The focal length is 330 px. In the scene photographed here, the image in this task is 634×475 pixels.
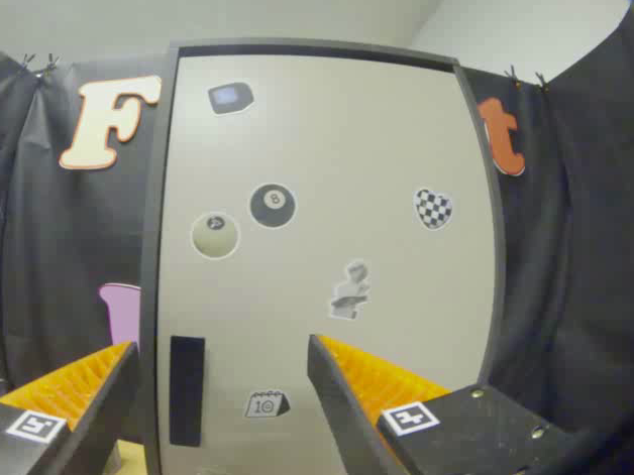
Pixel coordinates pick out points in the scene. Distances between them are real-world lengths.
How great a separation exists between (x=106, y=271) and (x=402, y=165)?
71.3cm

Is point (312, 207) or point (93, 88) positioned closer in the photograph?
point (312, 207)

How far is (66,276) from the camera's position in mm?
664

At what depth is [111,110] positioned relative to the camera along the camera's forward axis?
0.724 metres

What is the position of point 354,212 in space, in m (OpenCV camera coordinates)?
(0.037, -0.027, 0.321)

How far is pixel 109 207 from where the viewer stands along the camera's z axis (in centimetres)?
69.9

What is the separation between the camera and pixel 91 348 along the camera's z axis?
2.131 feet

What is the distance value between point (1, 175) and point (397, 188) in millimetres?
1046

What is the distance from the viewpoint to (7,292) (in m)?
0.617

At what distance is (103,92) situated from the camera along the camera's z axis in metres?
0.730

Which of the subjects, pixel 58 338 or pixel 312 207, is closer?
pixel 312 207

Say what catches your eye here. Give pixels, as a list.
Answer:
- tall pale cabinet [324,289]
- dark vertical handle [186,390]

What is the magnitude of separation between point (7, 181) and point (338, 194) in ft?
3.249

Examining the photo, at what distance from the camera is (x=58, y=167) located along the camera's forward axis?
693mm

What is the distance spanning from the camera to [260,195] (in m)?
0.307

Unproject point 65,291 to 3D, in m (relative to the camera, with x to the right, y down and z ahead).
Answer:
(-0.627, 0.180, 0.658)

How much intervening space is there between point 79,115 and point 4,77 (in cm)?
35.8
